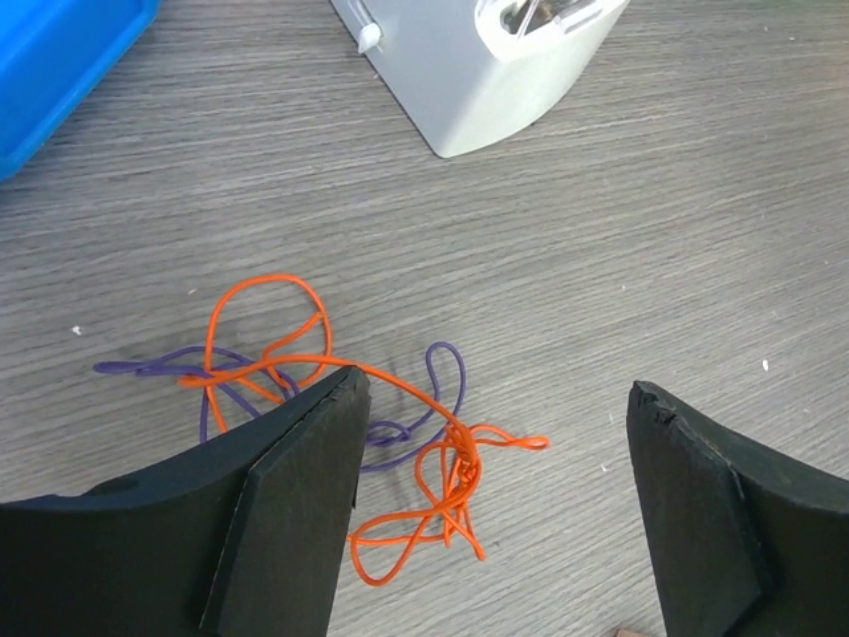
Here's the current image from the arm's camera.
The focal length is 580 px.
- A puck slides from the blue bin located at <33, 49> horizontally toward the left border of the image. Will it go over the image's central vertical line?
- No.
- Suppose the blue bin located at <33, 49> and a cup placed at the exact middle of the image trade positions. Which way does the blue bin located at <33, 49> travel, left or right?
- Right.
